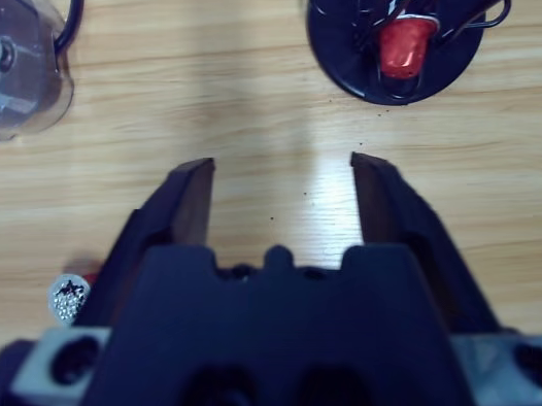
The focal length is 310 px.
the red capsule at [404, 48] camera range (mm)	160
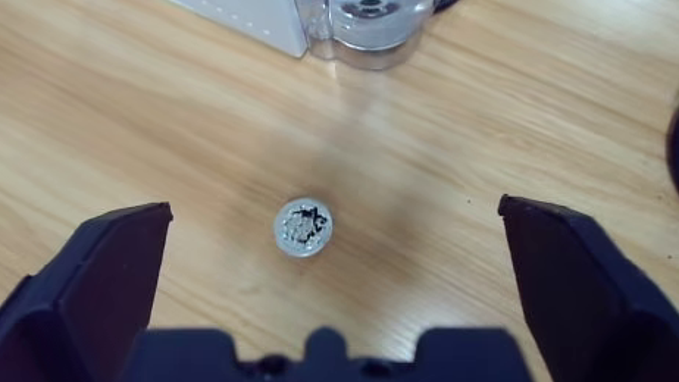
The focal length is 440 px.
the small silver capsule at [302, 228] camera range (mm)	256
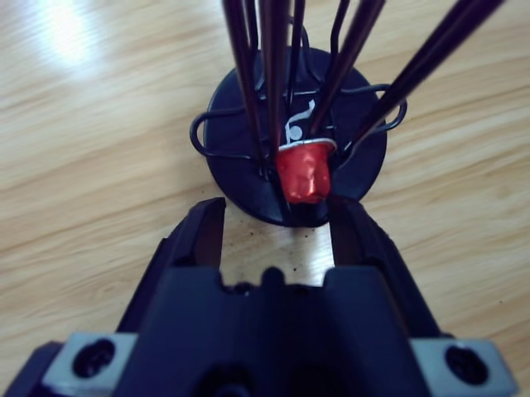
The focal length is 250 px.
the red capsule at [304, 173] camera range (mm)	112
